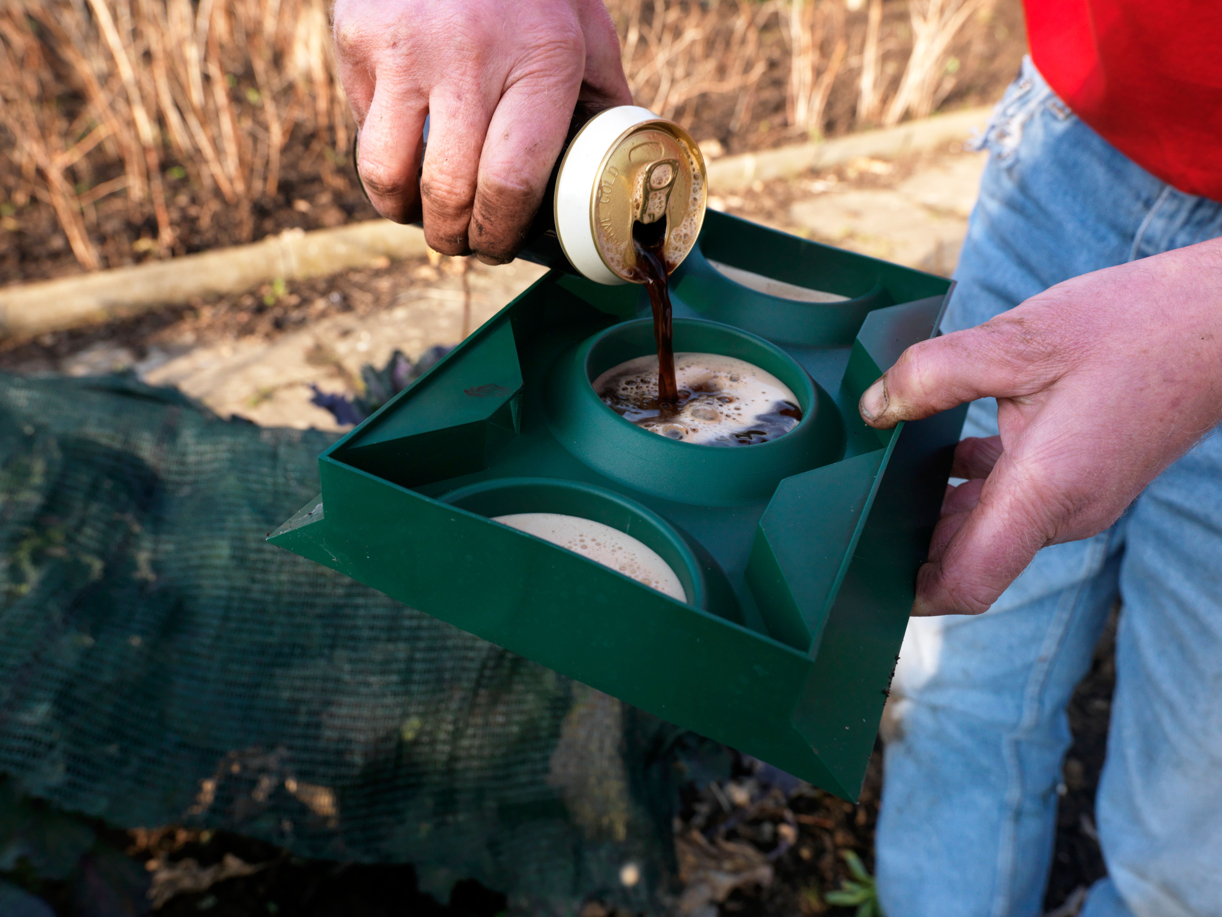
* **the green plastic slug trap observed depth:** 35.5 cm.
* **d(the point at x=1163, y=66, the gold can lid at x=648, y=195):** 21.2 cm.
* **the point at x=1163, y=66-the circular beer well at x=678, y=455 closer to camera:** The circular beer well at x=678, y=455.
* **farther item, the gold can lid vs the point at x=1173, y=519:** The point at x=1173, y=519.
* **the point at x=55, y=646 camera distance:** 45.2 cm.
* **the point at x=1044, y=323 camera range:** 34.6 cm.
